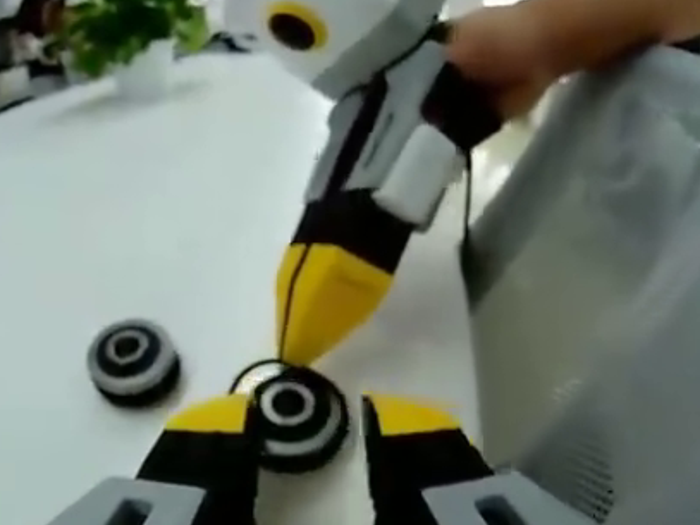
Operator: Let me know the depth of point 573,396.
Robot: About 0.146 m.
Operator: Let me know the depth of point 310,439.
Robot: About 0.121 m.
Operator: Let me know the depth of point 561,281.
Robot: About 0.191 m.
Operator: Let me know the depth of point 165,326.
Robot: About 0.176 m.
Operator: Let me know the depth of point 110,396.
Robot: About 0.126 m.
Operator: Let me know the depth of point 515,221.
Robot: About 0.243 m.
